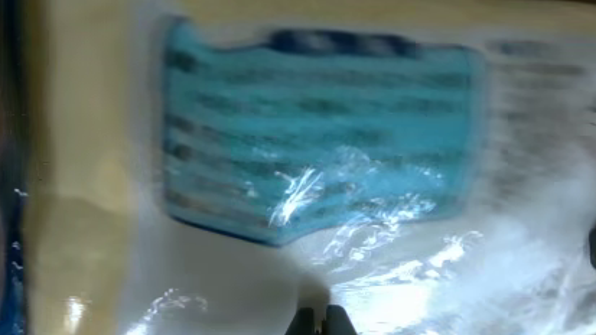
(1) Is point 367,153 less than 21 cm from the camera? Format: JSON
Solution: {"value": true}
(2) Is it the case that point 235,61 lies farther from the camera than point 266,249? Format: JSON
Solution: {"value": false}
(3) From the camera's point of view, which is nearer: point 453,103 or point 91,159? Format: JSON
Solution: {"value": "point 91,159"}
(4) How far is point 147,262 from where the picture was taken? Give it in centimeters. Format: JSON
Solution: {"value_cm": 11.7}
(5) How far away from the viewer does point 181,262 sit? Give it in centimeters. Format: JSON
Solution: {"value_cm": 12.0}
